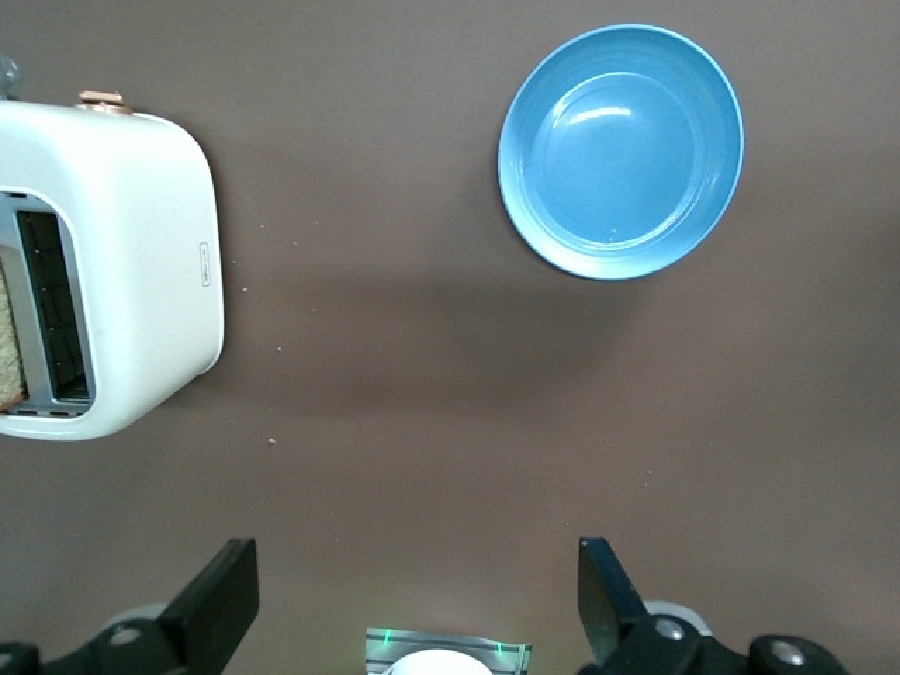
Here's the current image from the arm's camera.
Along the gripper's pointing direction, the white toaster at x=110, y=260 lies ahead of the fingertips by 7in.
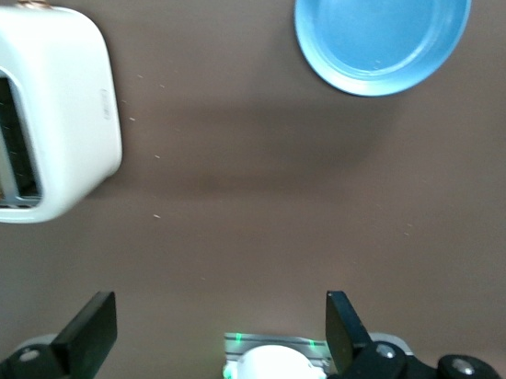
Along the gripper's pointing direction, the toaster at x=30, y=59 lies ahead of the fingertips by 7in.
